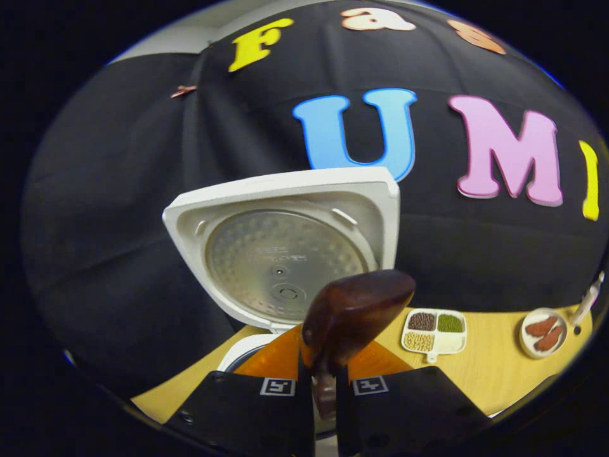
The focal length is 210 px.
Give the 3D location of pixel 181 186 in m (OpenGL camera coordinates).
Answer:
(-0.542, 0.212, -0.758)

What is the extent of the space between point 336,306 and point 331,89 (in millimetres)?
603

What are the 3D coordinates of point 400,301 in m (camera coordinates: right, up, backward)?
(0.033, -0.029, -0.061)

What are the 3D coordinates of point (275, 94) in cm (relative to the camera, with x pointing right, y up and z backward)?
(-10.0, 46.9, -49.6)

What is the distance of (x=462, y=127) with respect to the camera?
30.8 centimetres

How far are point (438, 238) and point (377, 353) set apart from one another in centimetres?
46.2

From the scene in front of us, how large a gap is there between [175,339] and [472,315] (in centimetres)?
118.9

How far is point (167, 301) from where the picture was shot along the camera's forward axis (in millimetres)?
720

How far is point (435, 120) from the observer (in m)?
0.335

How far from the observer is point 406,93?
0.360 metres

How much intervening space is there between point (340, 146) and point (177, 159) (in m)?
0.692

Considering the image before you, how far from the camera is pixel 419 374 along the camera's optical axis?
5.5cm

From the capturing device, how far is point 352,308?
0.058m

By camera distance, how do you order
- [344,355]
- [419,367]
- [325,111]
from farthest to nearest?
1. [325,111]
2. [419,367]
3. [344,355]

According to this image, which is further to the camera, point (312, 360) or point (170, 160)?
point (170, 160)

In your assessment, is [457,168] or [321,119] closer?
[457,168]

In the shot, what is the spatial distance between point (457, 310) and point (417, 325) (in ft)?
0.824

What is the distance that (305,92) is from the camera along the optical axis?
1.525 feet

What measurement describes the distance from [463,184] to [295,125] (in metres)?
0.486

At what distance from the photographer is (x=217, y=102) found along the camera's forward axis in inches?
22.16

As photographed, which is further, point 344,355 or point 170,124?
point 170,124

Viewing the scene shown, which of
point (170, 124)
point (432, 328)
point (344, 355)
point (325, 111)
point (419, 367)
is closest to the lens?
point (344, 355)

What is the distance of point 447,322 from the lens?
340 millimetres
